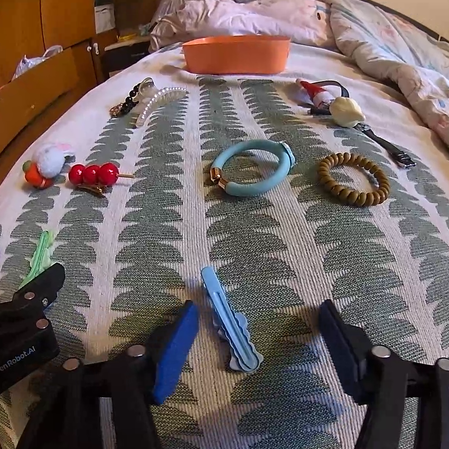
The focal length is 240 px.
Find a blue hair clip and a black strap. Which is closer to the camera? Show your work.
Blue hair clip: at (229, 321), depth ≈ 11.1 cm
Black strap: at (389, 147), depth ≈ 20.7 cm
Comparison: 11.1 < 20.7
Closer to the camera: blue hair clip
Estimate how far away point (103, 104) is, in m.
0.263
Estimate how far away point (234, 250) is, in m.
0.143
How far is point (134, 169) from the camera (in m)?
0.187
